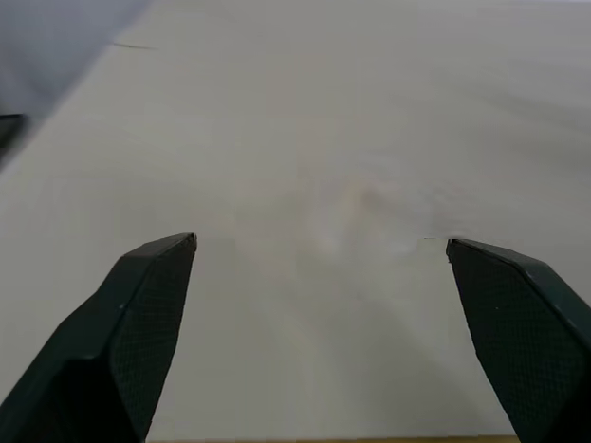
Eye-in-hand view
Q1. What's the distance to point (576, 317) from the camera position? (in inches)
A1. 2.4 inches

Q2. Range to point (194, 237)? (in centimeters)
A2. 10.1 centimeters

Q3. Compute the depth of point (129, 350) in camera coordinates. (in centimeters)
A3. 6.2 centimeters

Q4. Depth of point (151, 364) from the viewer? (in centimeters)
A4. 7.0 centimeters

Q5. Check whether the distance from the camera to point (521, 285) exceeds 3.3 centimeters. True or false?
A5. True

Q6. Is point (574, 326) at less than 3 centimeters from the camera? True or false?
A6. False

